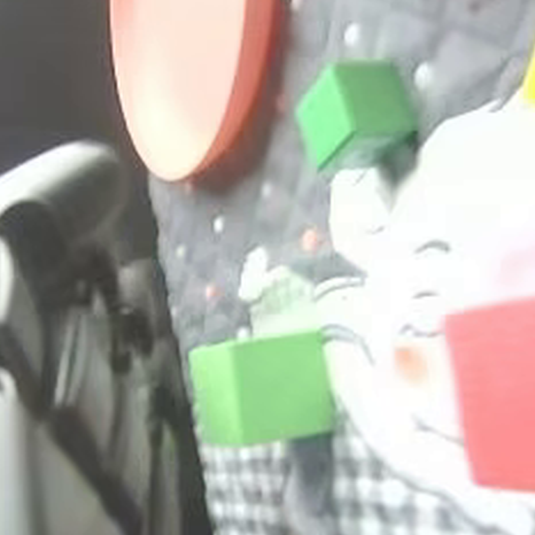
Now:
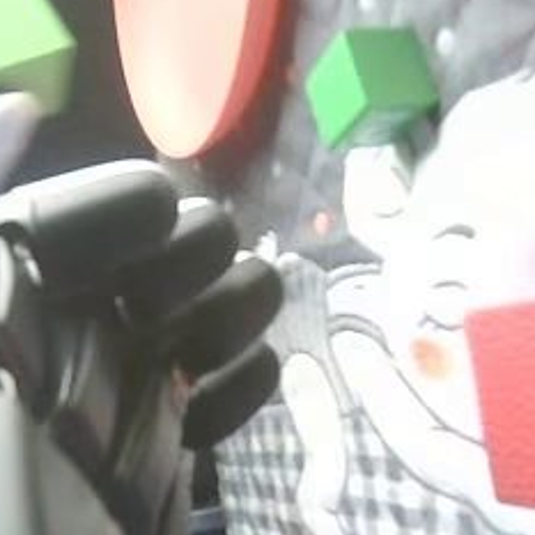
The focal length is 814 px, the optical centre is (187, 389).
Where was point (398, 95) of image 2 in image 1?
[381, 122]
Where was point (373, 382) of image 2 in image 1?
[356, 388]
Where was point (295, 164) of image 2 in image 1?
[283, 185]
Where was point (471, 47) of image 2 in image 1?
[447, 80]
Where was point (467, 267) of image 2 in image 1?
[444, 278]
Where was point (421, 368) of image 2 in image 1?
[402, 373]
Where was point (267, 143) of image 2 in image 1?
[258, 166]
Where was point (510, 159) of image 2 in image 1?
[483, 181]
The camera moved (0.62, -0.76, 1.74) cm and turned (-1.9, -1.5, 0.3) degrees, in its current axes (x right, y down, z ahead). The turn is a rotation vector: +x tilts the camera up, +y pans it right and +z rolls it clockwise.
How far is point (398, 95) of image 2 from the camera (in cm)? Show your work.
In image 1: (381, 122)
Lens distortion: too large to triangulate
Depth by eye ≈ 22.5 cm
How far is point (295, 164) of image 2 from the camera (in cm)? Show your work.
In image 1: (283, 185)
Lens distortion: small
Corrected for the turn = (283, 185) rotated by (1.9, 1.5, -0.3) degrees = (304, 155)
Parallax in x = 304 − 295 = 9 px, too small to triangulate
Depth by eye ≈ 31.1 cm
